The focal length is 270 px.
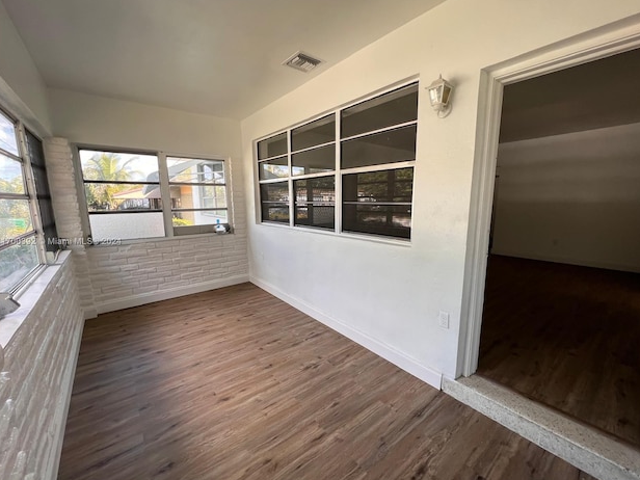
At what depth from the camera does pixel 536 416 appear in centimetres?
164

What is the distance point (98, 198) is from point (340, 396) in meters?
3.73

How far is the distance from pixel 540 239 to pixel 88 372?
7.72 m

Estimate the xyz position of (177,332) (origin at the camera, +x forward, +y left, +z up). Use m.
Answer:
(3.00, 1.58, -1.03)

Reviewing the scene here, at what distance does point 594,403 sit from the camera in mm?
1786

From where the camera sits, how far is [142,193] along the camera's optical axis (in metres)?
3.77

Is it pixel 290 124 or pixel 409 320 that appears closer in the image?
pixel 409 320

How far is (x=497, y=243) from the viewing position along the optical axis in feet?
21.7

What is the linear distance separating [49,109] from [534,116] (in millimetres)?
6177

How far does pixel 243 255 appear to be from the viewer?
4.67 meters

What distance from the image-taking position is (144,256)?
12.5 ft

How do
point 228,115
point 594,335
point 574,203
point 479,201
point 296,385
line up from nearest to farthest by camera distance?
point 479,201, point 296,385, point 594,335, point 228,115, point 574,203

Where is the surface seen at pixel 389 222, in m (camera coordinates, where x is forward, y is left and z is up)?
(2.37, -0.60, 0.15)

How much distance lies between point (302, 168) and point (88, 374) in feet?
9.29

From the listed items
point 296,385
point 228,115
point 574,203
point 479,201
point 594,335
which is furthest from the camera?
point 574,203

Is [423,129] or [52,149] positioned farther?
[52,149]

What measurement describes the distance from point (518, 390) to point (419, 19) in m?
2.70

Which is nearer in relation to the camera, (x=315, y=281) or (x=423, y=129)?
(x=423, y=129)

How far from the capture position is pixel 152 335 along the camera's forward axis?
2.97 meters

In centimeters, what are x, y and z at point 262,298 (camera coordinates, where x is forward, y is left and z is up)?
(398, 85, -86)

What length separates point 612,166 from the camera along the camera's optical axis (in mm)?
4877

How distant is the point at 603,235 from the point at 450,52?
5.68 meters

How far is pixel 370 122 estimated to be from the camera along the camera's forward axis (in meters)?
2.45
